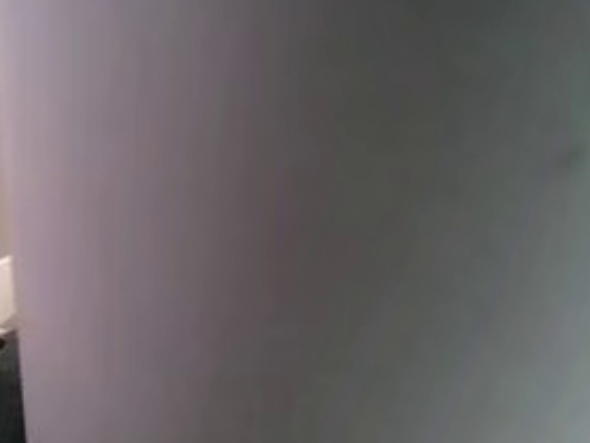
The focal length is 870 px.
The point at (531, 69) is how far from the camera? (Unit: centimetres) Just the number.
4.7
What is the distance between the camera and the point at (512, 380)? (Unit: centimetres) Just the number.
5.7
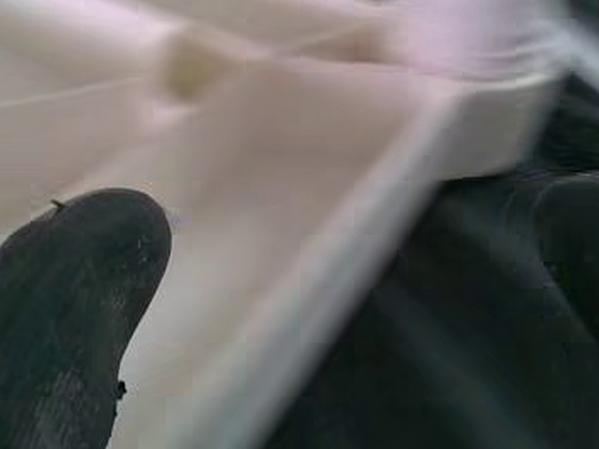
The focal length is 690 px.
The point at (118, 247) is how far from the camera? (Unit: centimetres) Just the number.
8.5
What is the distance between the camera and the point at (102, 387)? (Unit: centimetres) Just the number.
7.9
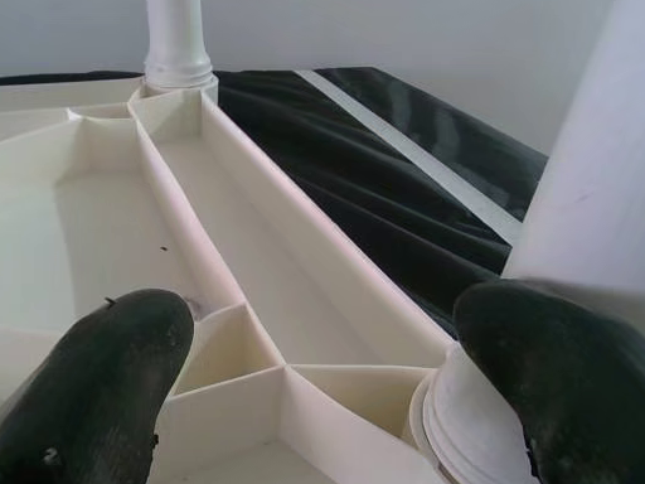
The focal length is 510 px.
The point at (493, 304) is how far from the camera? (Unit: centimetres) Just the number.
9.1
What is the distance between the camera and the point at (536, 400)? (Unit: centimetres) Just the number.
7.7
